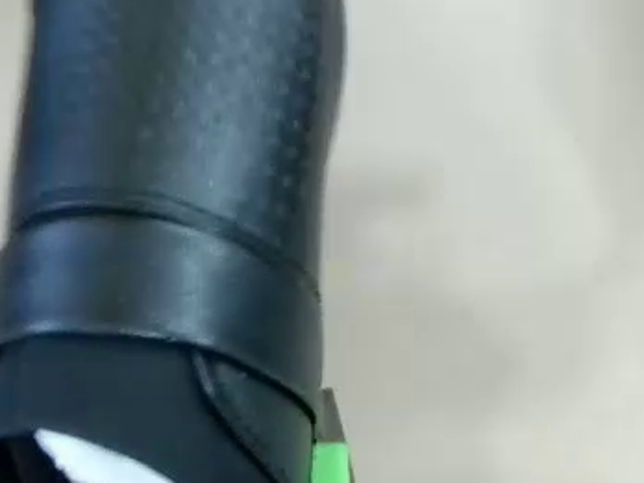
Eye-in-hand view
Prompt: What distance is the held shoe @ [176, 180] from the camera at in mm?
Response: Its depth is about 108mm.

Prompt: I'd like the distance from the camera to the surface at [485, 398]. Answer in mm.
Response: Around 307mm.

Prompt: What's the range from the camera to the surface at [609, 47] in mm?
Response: Maybe 307mm.

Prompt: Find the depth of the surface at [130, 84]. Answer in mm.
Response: Maybe 111mm.

